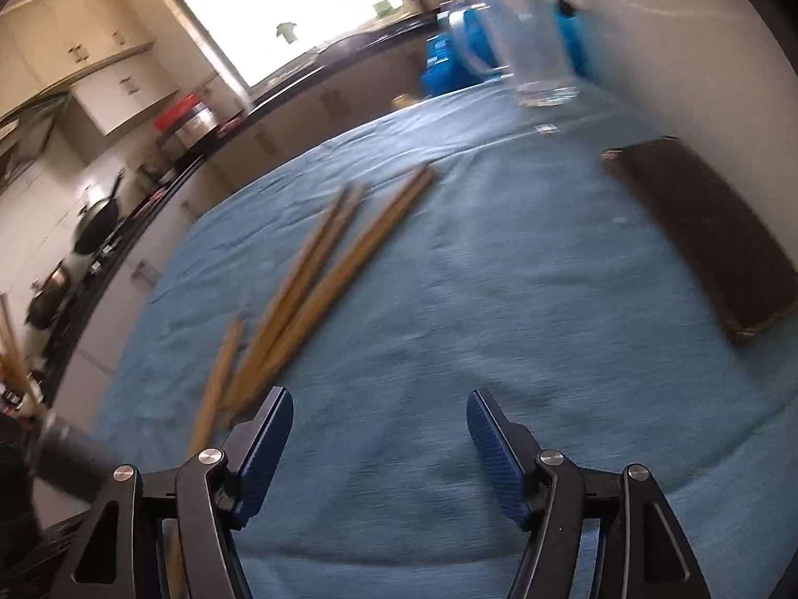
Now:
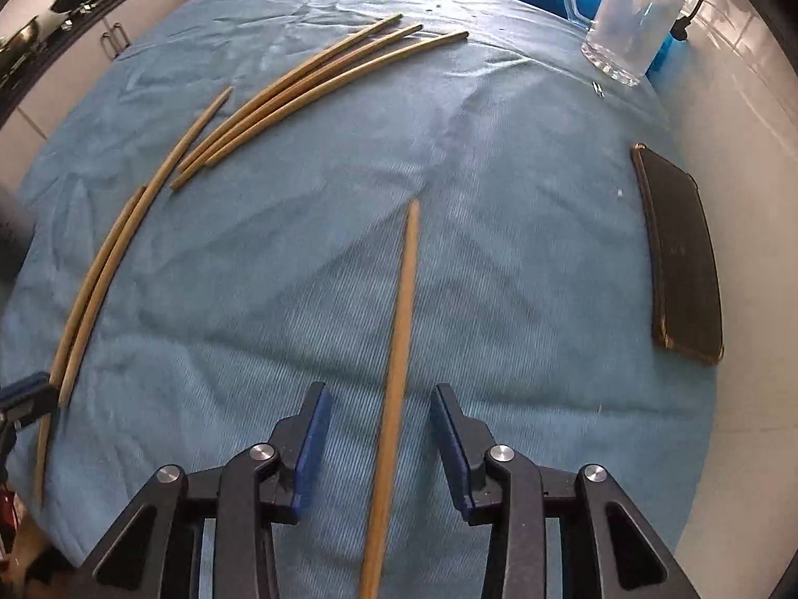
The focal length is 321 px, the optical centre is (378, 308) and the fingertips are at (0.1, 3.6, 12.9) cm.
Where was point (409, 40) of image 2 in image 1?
[368, 202]
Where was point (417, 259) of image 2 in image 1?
[445, 428]
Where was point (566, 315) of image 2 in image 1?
[625, 399]
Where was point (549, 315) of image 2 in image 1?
[608, 413]
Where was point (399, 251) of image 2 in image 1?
[426, 427]
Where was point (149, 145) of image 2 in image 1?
[193, 386]
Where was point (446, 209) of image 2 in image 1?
[456, 362]
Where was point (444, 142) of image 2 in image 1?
[429, 294]
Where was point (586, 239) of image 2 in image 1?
[608, 299]
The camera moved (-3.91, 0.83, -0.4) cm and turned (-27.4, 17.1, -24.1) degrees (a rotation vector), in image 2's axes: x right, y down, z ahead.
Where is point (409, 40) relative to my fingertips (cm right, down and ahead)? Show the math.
Same point in image 1: (368, 202)
Lens distortion: too large to triangulate
Depth by eye ≈ 19.3 cm
Right of the camera ≈ 2.5 cm
Down from the camera ≈ -21.8 cm
Offset = (right, down, depth) − fingertips = (2.5, -21.8, 19.3) − (0.1, 3.6, 12.9) = (2.4, -25.4, 6.4) cm
Between the fingers? no
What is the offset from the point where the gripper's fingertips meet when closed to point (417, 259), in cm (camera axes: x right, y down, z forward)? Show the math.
Same point in image 1: (445, 428)
Lens distortion: small
Without the rotation = (445, 428) rotated by (27.4, -17.1, 24.1) degrees = (328, 268)
Parallax in x = 328 − 417 = -89 px
Pixels from centre = 328 − 378 = -50 px
Depth = (focal length × move right − pixels from centre × move ahead) / parallax = (321 × (-3.91) − (-50) × (-0.4)) / (-89) = (-1255.11 − 20) / (-89) = -1275.11 / (-89) = 14.3 cm
Right of the camera = (x − centre x) × depth / focal length = (417 − 378) × 14.3 / 321 = 1.7 cm
Down from the camera = (y − centre y) × depth / focal length = (259 − 308) × 14.3 / 321 = -2.2 cm
Offset = (right, down, depth) − fingertips = (1.7, -2.2, 14.3) − (0.1, 3.6, 12.9) = (1.6, -5.8, 1.4) cm
Between the fingers? no
